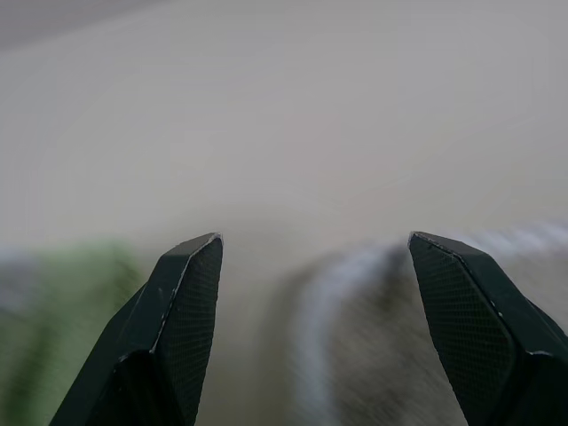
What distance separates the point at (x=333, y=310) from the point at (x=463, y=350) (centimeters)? 3.6 centimetres
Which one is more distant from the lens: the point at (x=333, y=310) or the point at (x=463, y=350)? the point at (x=333, y=310)
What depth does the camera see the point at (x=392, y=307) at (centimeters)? 9.9 centimetres
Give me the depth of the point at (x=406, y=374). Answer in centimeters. 8.8 centimetres
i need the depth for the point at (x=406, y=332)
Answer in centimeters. 9.5 centimetres
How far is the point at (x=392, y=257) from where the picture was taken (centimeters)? 10.9 centimetres
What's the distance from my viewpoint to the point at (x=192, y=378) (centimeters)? 6.9 centimetres
